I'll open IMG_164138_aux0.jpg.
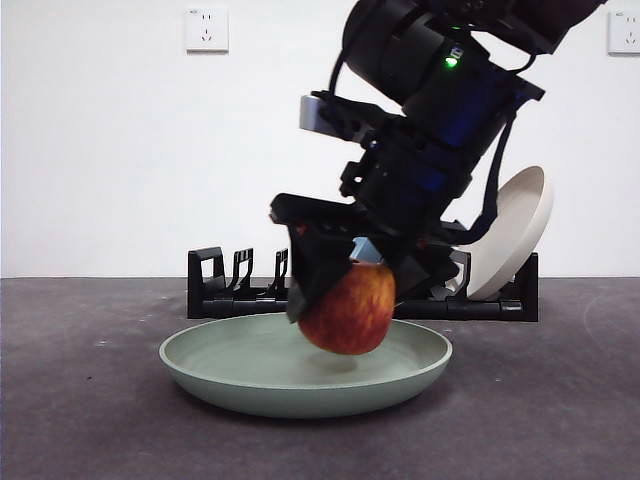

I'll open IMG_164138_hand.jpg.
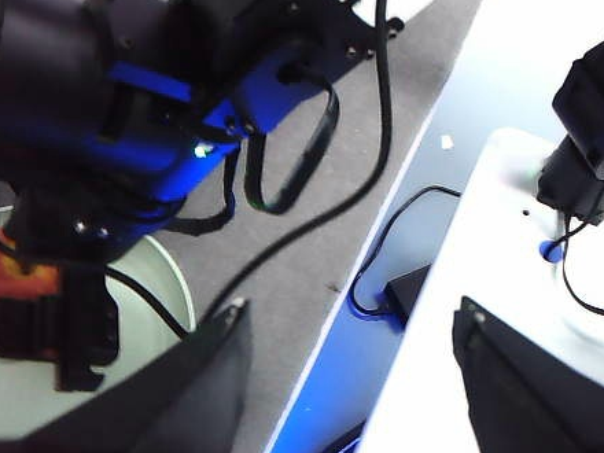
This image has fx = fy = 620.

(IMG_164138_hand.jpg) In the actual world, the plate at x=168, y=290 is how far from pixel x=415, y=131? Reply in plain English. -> Just about 24.6 cm.
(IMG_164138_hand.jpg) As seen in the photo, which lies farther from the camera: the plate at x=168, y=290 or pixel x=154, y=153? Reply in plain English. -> The plate at x=168, y=290, it's more distant.
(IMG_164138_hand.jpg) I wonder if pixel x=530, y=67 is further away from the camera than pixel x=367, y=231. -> Yes
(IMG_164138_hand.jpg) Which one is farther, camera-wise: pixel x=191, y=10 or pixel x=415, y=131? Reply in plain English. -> I think pixel x=415, y=131.
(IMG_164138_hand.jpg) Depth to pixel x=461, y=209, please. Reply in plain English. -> Estimated at 49.6 cm.
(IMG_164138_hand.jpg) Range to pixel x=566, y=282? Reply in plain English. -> 47.0 cm from the camera.
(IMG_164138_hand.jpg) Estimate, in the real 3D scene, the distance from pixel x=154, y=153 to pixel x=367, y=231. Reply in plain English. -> 26.8 cm or so.
